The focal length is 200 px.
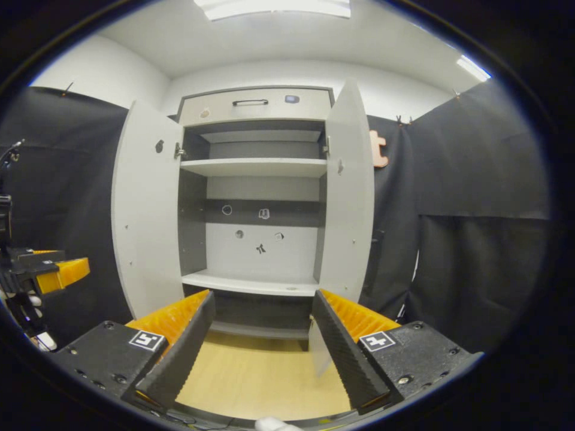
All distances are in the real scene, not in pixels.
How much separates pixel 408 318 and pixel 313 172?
1344mm

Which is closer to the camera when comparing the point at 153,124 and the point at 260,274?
the point at 153,124

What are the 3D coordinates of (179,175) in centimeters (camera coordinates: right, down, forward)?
(-36.5, -16.2, 56.8)

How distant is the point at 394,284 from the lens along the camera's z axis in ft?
3.605

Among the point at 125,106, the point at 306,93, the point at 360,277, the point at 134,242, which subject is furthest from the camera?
the point at 125,106

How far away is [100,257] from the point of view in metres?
0.685

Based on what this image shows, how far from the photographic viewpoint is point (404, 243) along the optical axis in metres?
1.088

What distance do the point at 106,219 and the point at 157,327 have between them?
113.8 cm

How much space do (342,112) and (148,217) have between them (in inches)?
22.71

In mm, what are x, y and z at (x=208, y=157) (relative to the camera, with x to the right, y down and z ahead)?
(-363, -311, 804)

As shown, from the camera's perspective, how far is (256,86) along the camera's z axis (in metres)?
0.532

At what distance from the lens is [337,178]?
0.460 metres

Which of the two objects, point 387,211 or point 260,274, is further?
point 387,211

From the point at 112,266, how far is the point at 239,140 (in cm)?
107.9

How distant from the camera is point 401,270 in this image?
3.581ft

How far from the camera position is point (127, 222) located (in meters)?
0.344

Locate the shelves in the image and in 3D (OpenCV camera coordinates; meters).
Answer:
(252, 167), at (-0.111, -0.180, 0.601)

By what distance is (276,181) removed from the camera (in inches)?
33.82
